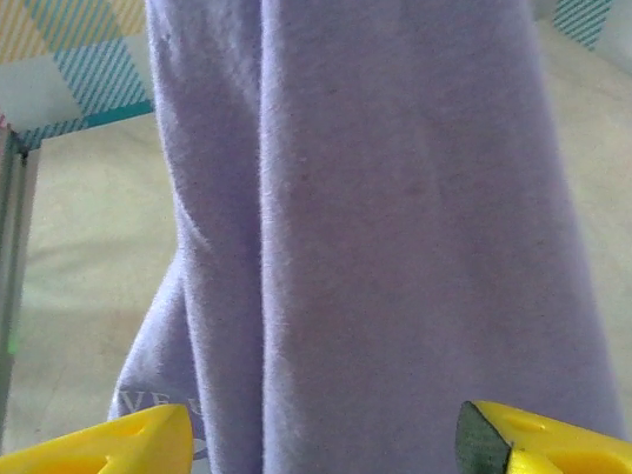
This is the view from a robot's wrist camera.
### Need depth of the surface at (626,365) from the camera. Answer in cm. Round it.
The depth is 32cm.

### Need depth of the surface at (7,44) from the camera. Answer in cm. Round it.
The depth is 53cm.

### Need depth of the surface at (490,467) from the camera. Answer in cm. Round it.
The depth is 8cm.

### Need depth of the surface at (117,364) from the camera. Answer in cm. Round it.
The depth is 35cm.

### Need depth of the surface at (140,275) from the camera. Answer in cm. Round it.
The depth is 41cm.

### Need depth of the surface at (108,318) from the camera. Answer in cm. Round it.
The depth is 38cm.

